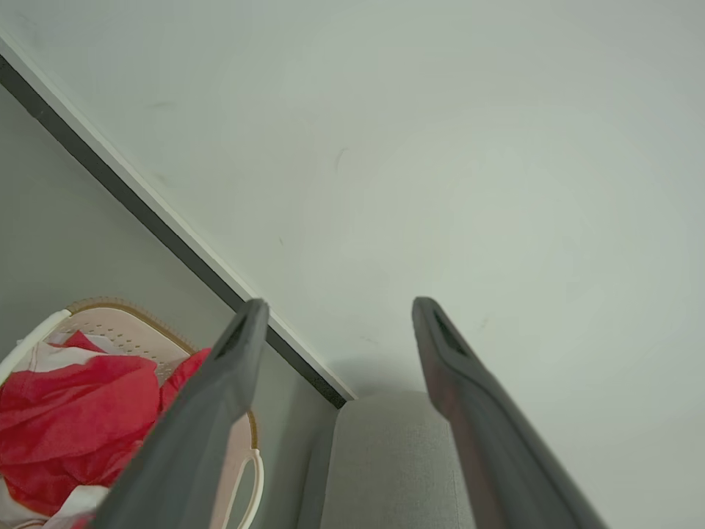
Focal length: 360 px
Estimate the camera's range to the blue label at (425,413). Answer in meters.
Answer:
blue label not found
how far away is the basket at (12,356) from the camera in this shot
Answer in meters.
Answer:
0.260 meters
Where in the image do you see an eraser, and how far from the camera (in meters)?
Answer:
not in frame
